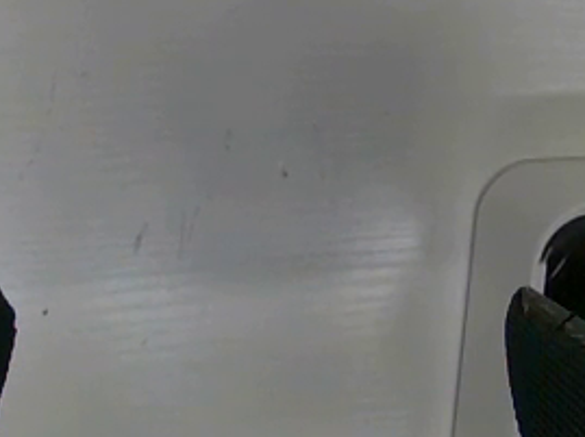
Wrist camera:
<question>What's the distance from my viewpoint to the spot at (227,51)?</question>
<answer>approx. 25.3 cm</answer>
<question>What's the distance from my viewpoint to the spot at (418,268)?</question>
<answer>approx. 29.5 cm</answer>
<question>What's the distance from my viewpoint to the spot at (414,179)?</question>
<answer>approx. 28.2 cm</answer>
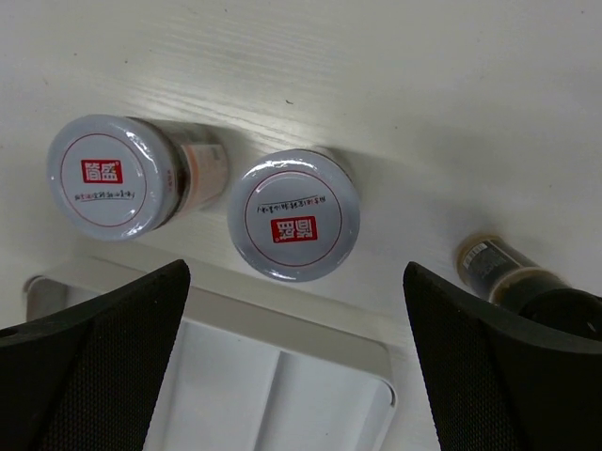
<question>What's the distance from my viewpoint to the spot at (225,41)?</question>
<answer>approx. 24.3 cm</answer>
<question>What's the distance from my viewpoint to the spot at (261,334)?</question>
<answer>approx. 24.9 cm</answer>
<question>What's the distance from my viewpoint to the spot at (308,46)?</question>
<answer>approx. 23.7 cm</answer>
